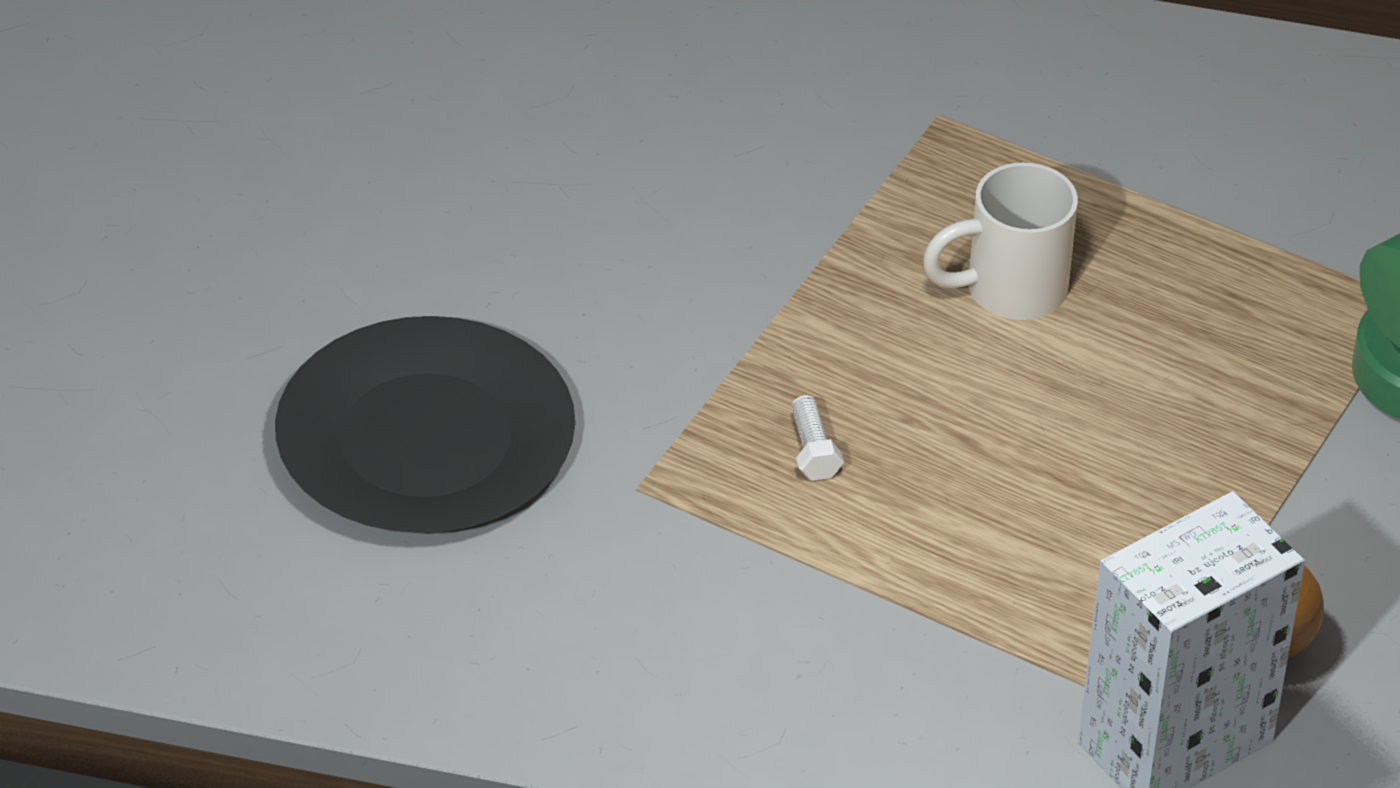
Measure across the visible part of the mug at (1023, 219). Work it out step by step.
Physical span: about 10.0 cm
Edge pixels: (979, 304), (1051, 168)
Apparent span = sqrt((1051 - 979)^2 + (304 - 168)^2) = 154 px
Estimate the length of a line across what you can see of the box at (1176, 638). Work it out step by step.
Physical span: about 11.8 cm
Edge pixels: (1092, 628), (1288, 653)
Apparent span = sqrt((1288 - 1092)^2 + (653 - 628)^2) = 198 px
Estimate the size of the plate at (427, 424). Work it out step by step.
Physical span: about 18.8 cm
Edge pixels: (275, 424), (574, 424)
Apparent span = 574 - 275 = 299 px
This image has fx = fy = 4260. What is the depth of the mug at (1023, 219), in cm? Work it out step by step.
Distance = focal length * physical span / apparent span = 4260 * 10.0 / 154 = 276.6 cm
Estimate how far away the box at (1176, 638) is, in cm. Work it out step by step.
Distance = focal length * physical span / apparent span = 4260 * 11.8 / 198 = 253.9 cm
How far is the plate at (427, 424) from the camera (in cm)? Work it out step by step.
Distance = focal length * physical span / apparent span = 4260 * 18.8 / 299 = 267.9 cm
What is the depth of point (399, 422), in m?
2.693
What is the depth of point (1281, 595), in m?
2.421
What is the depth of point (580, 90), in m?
2.920
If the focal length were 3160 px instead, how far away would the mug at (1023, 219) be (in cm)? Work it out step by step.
Distance = focal length * physical span / apparent span = 3160 * 10.0 / 154 = 205.2 cm
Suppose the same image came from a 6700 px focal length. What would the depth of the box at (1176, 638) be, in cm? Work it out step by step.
Distance = focal length * physical span / apparent span = 6700 * 11.8 / 198 = 399.3 cm
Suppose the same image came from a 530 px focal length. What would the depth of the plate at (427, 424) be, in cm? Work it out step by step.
Distance = focal length * physical span / apparent span = 530 * 18.8 / 299 = 33.3 cm
